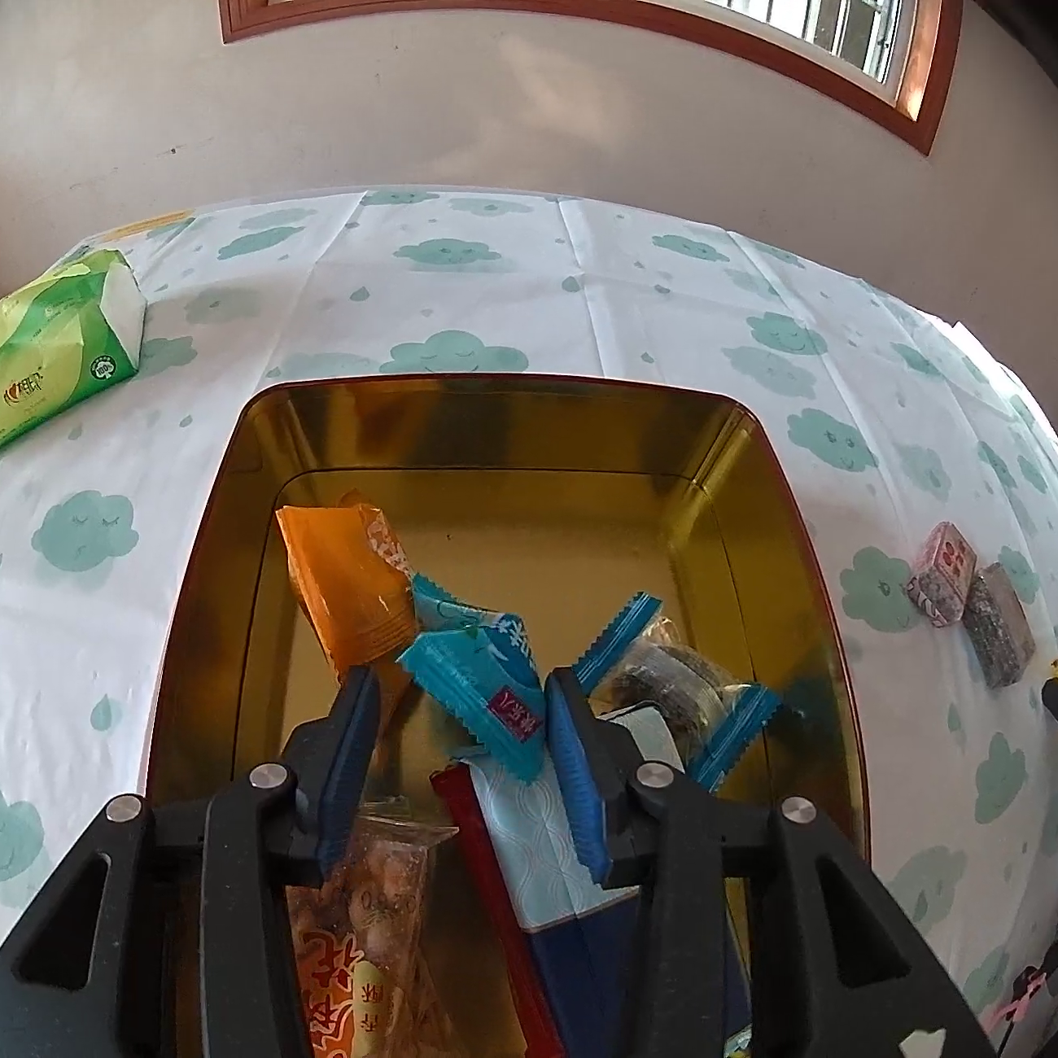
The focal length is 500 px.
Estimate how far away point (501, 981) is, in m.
0.107
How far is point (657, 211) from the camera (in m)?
0.832
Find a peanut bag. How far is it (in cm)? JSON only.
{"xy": [368, 920], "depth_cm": 8.6}
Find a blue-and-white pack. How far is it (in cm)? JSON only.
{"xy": [548, 847], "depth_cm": 10.3}
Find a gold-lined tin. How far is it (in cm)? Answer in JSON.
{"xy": [516, 422], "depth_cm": 16.9}
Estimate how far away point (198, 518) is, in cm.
18.4
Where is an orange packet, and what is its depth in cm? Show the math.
Position in the image: (343, 583)
Opposite edges: (323, 507), (398, 699)
Apparent size = √((398 - 323)² + (699 - 507)²) = 206 px
Real size ≈ 5.5 cm
Distance = focal length × real size / apparent size = 500 × 5.5 / 206 = 13.3 cm
